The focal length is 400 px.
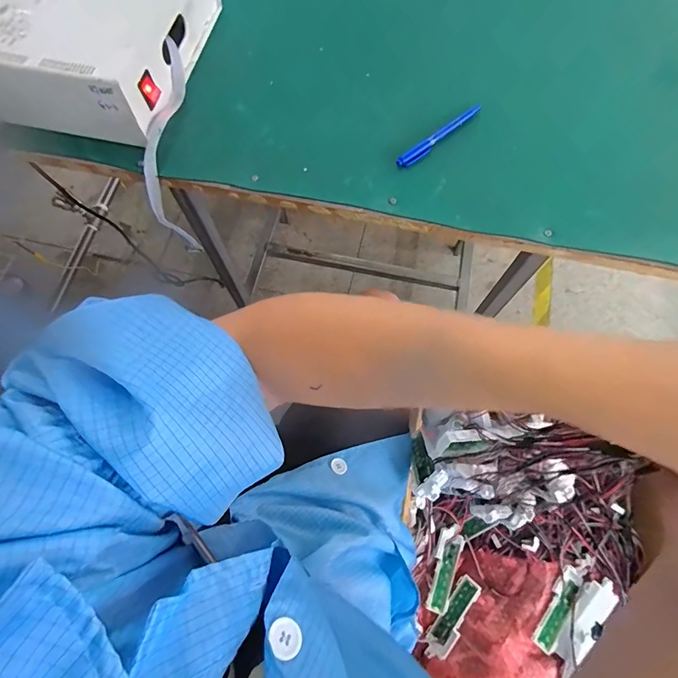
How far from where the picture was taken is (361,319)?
0.25 meters

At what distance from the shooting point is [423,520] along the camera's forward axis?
752 mm

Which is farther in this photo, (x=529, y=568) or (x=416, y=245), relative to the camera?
(x=416, y=245)

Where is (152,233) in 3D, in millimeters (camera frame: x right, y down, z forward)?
(-562, -318, 1215)

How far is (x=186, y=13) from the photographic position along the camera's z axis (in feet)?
1.56

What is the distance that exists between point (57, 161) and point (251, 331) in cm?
37.6

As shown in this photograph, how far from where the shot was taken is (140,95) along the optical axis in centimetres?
42.5

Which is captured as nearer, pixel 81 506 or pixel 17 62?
pixel 81 506

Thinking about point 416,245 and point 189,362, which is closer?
point 189,362

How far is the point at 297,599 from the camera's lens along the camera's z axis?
0.25 m

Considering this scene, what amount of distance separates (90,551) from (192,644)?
6.6cm

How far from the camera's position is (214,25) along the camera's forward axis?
0.53m

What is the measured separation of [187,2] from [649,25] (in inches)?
23.80

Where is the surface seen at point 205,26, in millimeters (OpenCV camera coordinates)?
(-171, -402, 519)

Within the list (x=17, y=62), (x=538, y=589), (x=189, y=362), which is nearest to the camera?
(x=189, y=362)

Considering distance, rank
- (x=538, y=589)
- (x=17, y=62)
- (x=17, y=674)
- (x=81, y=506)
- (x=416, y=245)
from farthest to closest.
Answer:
1. (x=416, y=245)
2. (x=538, y=589)
3. (x=17, y=62)
4. (x=81, y=506)
5. (x=17, y=674)

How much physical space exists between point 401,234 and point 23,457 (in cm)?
118.9

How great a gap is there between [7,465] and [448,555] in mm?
785

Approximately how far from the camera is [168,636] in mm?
185

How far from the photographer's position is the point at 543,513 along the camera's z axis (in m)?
0.79

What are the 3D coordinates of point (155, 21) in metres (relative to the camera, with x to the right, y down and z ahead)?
(-0.194, -0.337, 0.427)

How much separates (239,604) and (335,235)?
113.0cm

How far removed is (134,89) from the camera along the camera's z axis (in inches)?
16.41
